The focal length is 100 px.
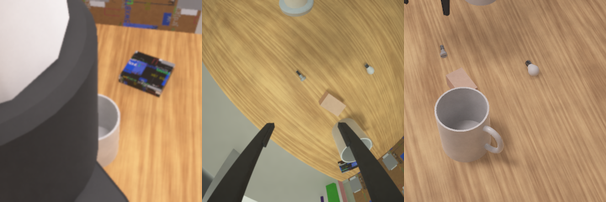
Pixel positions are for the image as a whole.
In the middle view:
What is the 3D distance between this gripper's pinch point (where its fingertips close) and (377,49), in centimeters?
30.9

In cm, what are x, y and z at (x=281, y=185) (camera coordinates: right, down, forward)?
(-45.3, 173.6, 157.6)

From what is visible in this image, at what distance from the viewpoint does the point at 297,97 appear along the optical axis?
10.73 inches

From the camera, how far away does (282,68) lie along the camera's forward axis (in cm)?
24.7

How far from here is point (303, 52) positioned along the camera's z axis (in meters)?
0.23

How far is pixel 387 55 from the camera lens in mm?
224

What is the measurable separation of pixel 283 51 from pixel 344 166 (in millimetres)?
472

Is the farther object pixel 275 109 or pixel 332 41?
pixel 275 109

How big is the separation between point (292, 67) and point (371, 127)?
339 mm

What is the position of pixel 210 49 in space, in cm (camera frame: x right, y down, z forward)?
(-32.2, -17.8, 21.6)

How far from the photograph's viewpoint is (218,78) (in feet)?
0.83

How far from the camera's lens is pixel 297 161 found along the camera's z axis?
1280 mm

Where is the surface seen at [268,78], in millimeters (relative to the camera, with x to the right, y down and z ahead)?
(-91, -58, 256)

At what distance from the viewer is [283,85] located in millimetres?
262

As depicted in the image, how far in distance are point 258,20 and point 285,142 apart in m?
0.39

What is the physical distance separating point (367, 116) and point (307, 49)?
0.28m

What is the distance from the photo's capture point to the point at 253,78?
0.25 meters

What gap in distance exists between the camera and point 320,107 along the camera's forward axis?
0.923ft

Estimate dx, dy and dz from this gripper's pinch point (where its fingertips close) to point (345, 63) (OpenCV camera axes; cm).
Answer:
(10.9, -12.7, 12.9)

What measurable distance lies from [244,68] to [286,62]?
0.12 m

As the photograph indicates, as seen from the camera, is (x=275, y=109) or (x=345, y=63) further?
(x=275, y=109)

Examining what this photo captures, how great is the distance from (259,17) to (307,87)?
0.805 ft

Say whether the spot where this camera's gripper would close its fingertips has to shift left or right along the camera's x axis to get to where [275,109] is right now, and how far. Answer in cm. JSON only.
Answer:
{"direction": "left", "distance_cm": 8.4}
